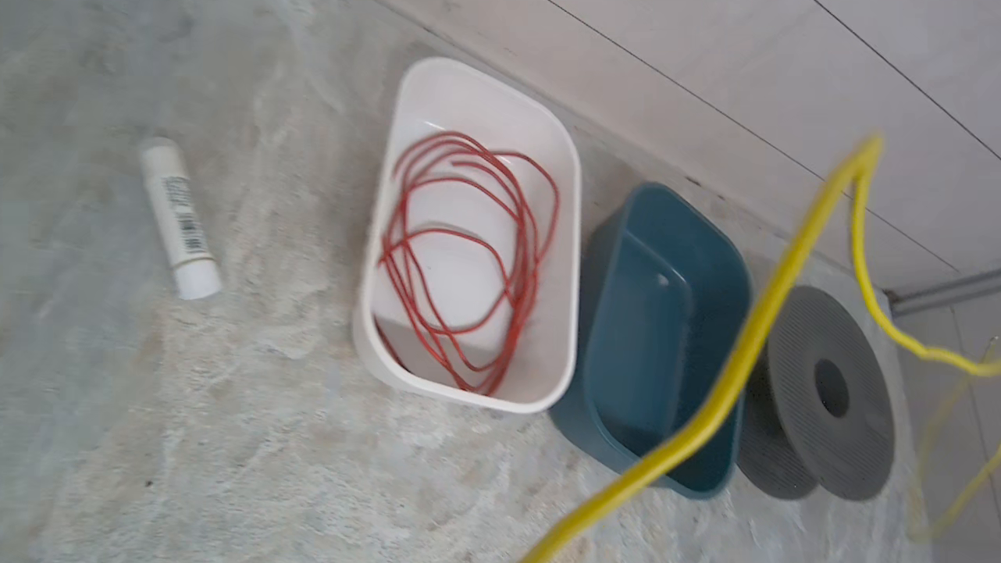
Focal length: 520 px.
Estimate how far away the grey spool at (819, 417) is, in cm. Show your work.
True size ≈ 19.9 cm
Edges: (813, 488), (830, 296)
Size in the image = sqrt((830 - 813)^2 + (488 - 296)^2) = 193 px
Distance = focal length * true size / size in the image = 520 * 19.9 / 193 = 53.6 cm
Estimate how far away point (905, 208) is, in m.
0.642
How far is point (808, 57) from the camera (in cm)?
48.8
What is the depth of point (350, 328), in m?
0.377
